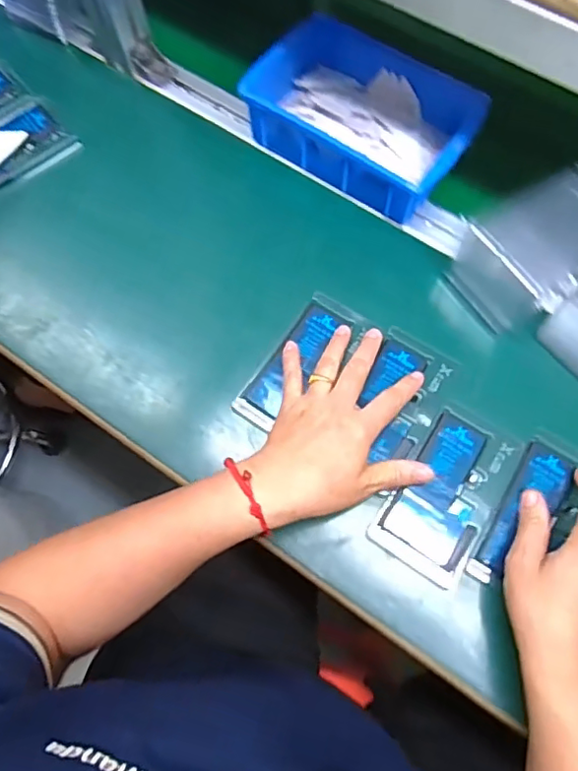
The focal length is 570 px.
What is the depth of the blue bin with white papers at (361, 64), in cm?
54.9
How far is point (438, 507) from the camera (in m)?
0.43
